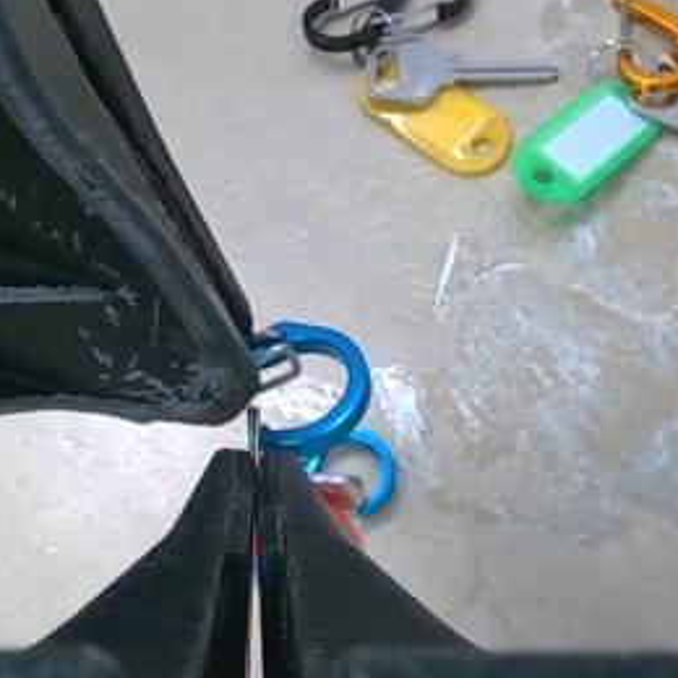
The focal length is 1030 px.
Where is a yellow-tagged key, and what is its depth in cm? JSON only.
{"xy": [457, 126], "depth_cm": 28.2}
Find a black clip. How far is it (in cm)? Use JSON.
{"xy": [382, 9], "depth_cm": 29.8}
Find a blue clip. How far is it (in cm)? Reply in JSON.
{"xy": [387, 457], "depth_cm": 24.9}
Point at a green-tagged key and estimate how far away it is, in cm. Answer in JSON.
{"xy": [595, 136], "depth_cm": 26.9}
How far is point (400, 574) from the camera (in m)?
0.24
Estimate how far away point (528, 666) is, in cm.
3.4
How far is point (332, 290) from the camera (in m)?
0.27
